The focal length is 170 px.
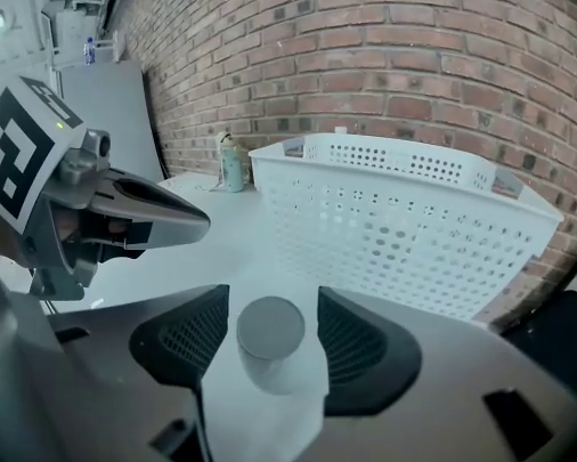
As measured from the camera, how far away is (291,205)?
200 millimetres

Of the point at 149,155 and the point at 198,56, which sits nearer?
the point at 198,56

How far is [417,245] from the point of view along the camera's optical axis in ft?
0.485

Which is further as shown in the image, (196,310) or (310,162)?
(310,162)

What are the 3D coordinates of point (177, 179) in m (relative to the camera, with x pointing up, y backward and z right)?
(0.259, -0.775, -0.590)

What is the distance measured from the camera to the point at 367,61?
0.277 m

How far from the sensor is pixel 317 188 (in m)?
0.168

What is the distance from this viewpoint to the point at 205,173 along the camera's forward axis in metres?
0.818

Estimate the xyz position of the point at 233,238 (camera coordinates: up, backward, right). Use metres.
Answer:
(-0.021, -0.397, -0.131)

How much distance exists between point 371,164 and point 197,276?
420 millimetres

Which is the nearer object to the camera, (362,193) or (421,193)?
(421,193)

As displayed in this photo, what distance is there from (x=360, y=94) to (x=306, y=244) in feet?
1.323

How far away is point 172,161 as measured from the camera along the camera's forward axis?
94.6 centimetres

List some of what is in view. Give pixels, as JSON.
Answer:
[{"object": "cup", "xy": [271, 340]}]

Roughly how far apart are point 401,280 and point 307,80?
51.1 centimetres

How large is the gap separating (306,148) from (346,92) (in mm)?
224

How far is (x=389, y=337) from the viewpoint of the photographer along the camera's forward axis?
0.158 feet

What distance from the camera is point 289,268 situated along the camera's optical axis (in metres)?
0.285
